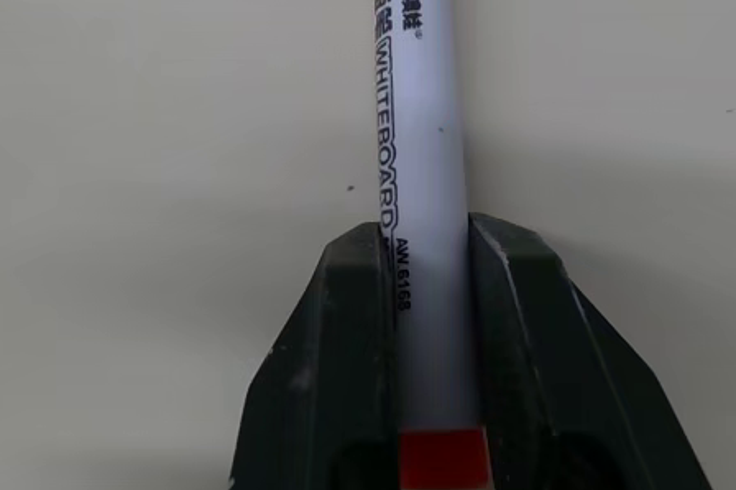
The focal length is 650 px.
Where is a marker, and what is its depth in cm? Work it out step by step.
Location: (416, 94)
Endpoints: (379, 140), (462, 134)
Size in pixels = √((462 - 379)² + (140 - 134)²) = 83 px
Actual size ≈ 1.3 cm
Distance = focal length · actual size / size in pixels = 650 · 1.3 / 83 = 10.2 cm
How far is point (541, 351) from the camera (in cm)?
6.6
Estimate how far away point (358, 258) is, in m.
0.08
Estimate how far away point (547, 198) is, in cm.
11.4
